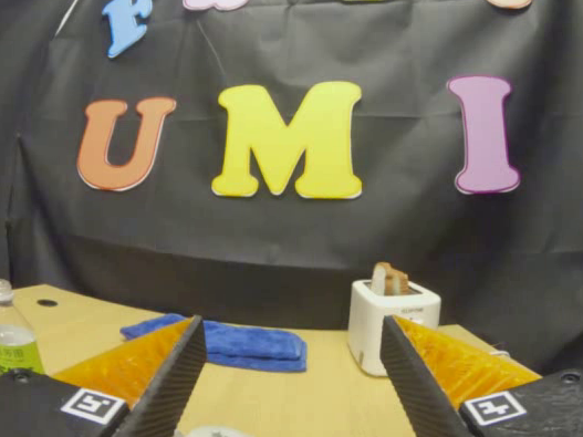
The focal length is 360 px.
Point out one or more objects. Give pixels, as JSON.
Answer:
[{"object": "bottle", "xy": [6, 335]}]

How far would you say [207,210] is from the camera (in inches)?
32.19

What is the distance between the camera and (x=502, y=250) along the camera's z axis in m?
0.67

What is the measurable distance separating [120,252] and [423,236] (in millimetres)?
748

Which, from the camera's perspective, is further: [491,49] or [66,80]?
[66,80]

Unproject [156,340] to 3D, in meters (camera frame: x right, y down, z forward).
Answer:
(-0.055, 0.059, 0.130)

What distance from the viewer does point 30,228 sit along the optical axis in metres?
0.91

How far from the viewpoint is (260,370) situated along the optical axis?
22.27 inches

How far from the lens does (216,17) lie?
87.1cm

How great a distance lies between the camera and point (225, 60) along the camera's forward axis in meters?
0.85

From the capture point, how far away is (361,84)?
75.9cm

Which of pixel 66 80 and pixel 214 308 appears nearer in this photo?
pixel 214 308

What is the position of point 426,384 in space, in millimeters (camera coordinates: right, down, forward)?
(42, 62, 94)

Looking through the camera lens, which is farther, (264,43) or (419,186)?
(264,43)

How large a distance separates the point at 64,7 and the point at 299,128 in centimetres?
131.1

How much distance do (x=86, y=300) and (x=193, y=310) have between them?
0.32 meters

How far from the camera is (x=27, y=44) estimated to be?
2.883ft

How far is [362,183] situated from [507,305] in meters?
0.47
